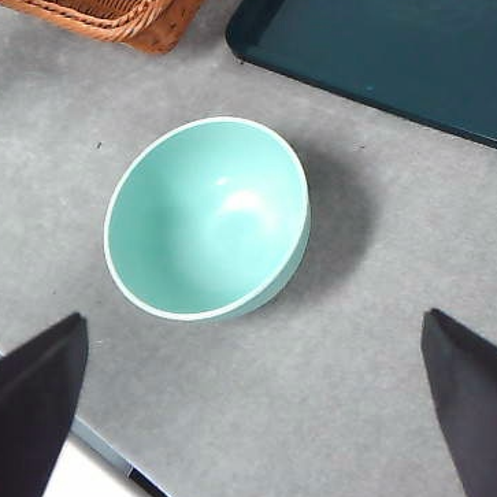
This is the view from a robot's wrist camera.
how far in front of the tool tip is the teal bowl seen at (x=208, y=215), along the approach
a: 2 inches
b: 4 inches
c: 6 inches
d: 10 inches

d

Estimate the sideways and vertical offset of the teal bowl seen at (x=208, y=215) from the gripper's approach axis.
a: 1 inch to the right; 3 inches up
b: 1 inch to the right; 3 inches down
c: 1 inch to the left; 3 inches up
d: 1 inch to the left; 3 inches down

d

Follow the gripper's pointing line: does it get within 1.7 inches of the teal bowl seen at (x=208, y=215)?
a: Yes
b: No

b

